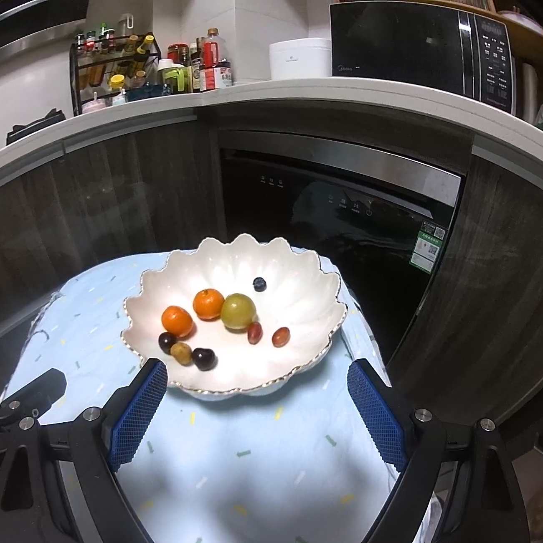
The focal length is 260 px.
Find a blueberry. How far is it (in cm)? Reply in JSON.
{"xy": [203, 357], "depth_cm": 29.0}
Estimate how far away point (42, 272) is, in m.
0.48
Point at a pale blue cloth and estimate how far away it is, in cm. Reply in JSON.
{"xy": [289, 464], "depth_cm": 20.8}
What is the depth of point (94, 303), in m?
0.41
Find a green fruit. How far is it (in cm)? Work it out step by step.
Position in the image: (238, 312)
Edge pixels: (231, 329), (245, 295)
Size in the image = sqrt((245 - 231)^2 + (329 - 295)^2) = 37 px
Physical size ≈ 4.7 cm
Distance = focal length * physical size / size in the image = 260 * 4.7 / 37 = 33.0 cm
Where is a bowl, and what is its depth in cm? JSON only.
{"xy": [298, 298], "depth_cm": 37.0}
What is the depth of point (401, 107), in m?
0.24
